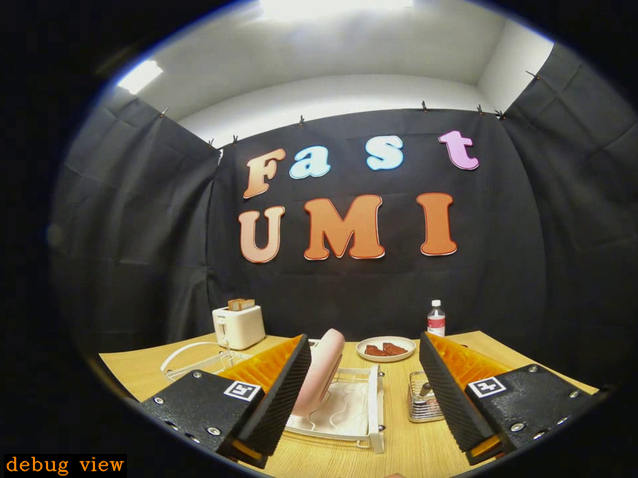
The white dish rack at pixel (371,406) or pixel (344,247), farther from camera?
pixel (344,247)
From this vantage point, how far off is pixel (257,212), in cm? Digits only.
114.0
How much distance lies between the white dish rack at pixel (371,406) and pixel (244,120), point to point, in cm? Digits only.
208.0
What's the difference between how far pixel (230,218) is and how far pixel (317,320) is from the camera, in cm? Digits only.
30.5
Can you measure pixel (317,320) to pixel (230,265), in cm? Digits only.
57.8
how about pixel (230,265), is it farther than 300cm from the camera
No
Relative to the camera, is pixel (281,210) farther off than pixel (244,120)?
No
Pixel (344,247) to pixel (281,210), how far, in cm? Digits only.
40.2
